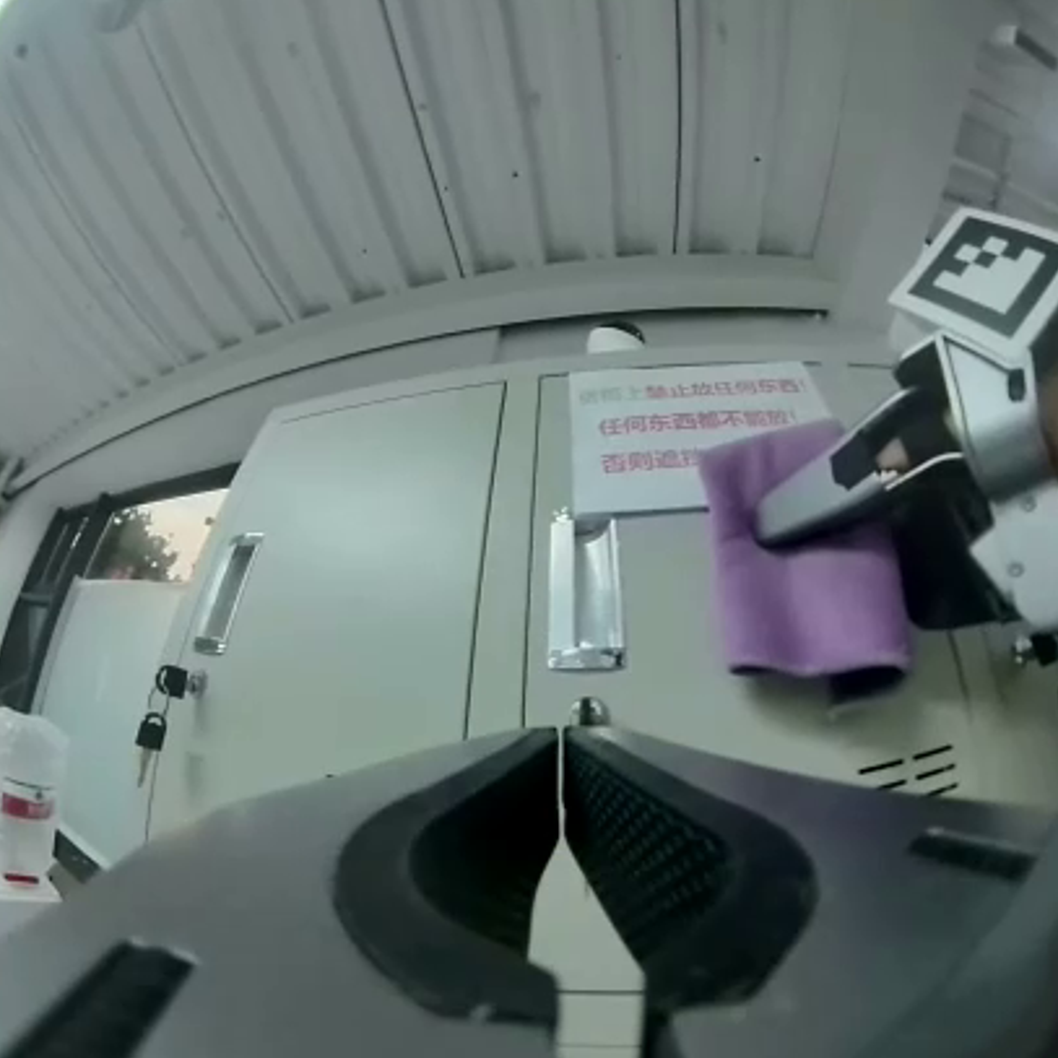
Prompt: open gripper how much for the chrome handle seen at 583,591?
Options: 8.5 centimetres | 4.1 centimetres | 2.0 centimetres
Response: 4.1 centimetres

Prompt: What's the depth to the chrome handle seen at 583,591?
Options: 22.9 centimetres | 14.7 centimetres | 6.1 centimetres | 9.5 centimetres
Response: 22.9 centimetres

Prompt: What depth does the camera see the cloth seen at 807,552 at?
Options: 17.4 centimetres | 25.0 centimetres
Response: 17.4 centimetres

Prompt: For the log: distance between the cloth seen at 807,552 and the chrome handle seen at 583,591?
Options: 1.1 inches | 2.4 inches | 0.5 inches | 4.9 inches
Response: 4.9 inches

